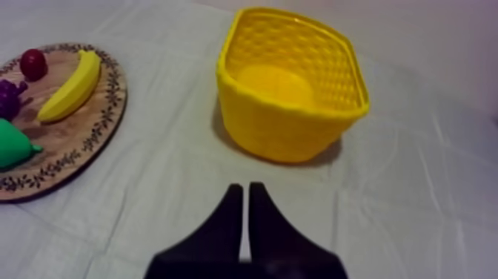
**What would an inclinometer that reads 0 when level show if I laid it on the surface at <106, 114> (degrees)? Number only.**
6

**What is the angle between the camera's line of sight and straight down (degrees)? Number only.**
40

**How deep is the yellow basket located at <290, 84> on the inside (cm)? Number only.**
11

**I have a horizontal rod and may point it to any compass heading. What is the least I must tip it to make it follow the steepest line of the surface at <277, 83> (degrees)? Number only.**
1

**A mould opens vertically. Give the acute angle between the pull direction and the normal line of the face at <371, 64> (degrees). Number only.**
0

